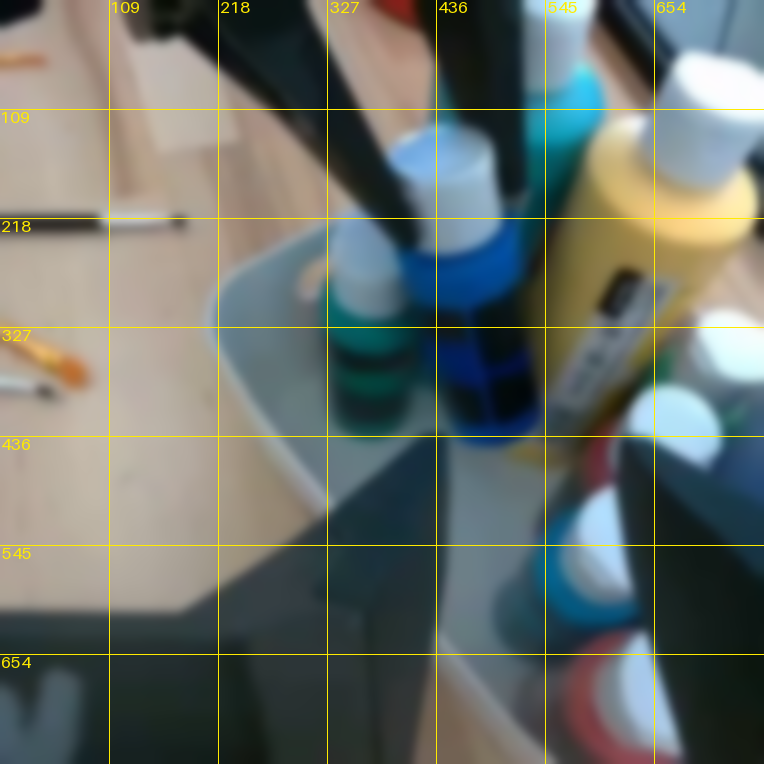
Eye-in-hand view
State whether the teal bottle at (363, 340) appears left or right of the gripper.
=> Left
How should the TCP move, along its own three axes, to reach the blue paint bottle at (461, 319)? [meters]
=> 0.016m left / 0.007m up / 0.085m forward
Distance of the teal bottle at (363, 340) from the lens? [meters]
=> About 0.223m
